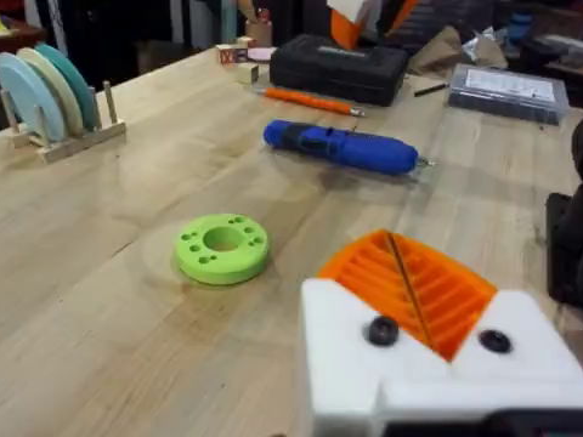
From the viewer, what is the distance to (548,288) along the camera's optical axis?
1.402 feet

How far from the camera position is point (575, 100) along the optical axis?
1282mm

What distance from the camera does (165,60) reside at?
7.285ft

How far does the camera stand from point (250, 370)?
329 millimetres

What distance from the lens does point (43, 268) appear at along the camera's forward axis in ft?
1.310

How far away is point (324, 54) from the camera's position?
82.0 centimetres

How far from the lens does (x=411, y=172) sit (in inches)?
23.40

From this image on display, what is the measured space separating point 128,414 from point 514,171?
1.854 feet

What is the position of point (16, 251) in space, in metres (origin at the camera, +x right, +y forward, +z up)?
(-0.261, 0.415, -0.032)

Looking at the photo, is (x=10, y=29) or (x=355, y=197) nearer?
(x=355, y=197)

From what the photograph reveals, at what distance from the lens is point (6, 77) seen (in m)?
0.531

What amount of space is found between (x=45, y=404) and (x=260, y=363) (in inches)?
5.87

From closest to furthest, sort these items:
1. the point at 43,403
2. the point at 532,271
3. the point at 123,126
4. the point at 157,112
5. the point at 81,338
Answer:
the point at 43,403, the point at 81,338, the point at 532,271, the point at 123,126, the point at 157,112

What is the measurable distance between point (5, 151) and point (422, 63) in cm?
92.9

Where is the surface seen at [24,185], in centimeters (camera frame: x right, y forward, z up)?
(-30.9, 50.7, 3.9)

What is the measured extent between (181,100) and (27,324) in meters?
0.489

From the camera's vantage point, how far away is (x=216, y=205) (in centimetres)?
50.0

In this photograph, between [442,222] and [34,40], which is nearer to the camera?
[442,222]

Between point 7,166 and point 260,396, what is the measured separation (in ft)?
1.438

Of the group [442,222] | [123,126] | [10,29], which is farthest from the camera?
[10,29]

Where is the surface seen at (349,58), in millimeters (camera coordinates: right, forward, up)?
(105, 810, 290)

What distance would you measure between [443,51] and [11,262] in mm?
1072

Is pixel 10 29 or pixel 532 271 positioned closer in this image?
pixel 532 271
